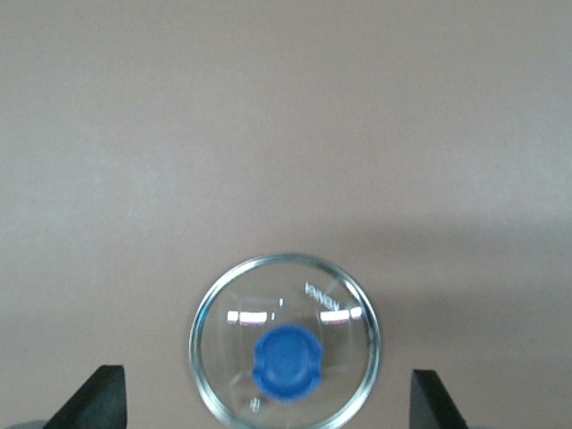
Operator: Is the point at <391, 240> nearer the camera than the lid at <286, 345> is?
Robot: no
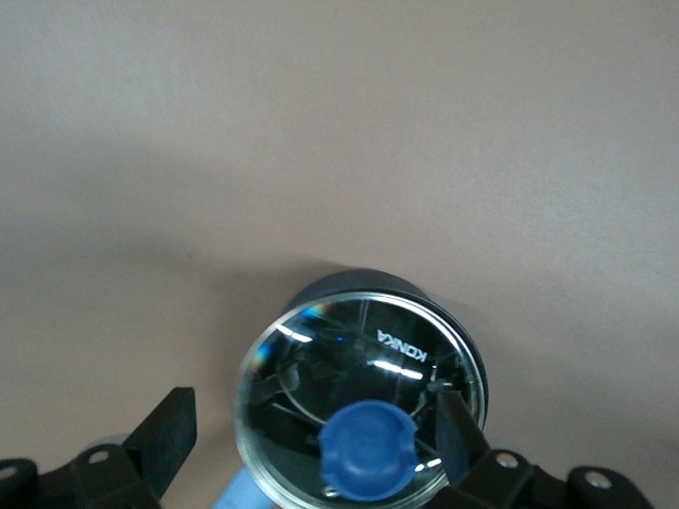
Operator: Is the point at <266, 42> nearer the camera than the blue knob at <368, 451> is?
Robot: no
